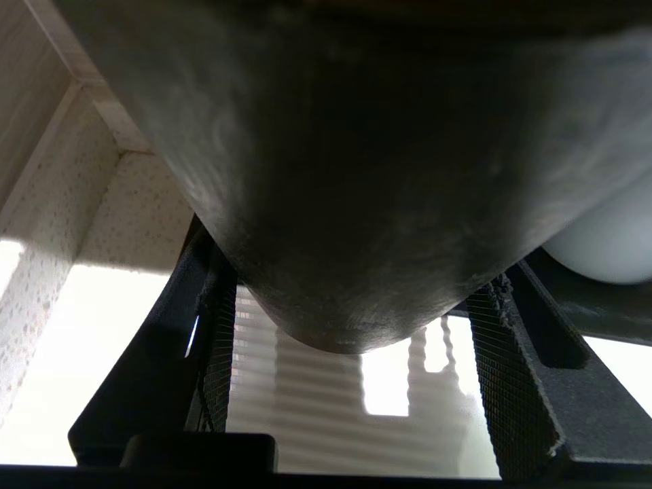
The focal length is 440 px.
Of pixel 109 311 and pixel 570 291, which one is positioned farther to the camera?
pixel 109 311

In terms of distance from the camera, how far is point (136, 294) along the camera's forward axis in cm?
23.3

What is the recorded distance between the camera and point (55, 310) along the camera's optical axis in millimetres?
227

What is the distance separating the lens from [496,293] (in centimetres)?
10.1

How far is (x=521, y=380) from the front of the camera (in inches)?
3.35

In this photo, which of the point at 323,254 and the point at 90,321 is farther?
the point at 90,321

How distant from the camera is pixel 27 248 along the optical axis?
0.206 meters

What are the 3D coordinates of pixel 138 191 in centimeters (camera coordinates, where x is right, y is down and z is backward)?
(-11.5, -3.3, -26.3)

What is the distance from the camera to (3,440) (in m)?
0.197

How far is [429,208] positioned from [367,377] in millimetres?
156

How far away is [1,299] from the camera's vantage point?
0.630 ft

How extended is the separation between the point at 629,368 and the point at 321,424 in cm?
11.5

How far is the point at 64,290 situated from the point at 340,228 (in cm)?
22.9

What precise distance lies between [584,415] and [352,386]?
0.419 ft

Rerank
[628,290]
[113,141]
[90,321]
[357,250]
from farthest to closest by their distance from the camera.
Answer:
[113,141], [90,321], [628,290], [357,250]

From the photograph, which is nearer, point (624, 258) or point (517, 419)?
point (517, 419)

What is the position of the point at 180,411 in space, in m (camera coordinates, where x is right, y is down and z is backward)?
(-0.024, 0.028, -0.071)

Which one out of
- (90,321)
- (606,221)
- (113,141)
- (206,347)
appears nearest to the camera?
(206,347)

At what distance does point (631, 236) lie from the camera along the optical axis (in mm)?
136

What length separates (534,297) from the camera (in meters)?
0.098

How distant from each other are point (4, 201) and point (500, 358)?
0.226 m

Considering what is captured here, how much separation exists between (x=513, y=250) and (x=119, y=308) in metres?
0.216

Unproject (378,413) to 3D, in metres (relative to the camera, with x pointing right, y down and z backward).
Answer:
(0.022, 0.072, -0.187)
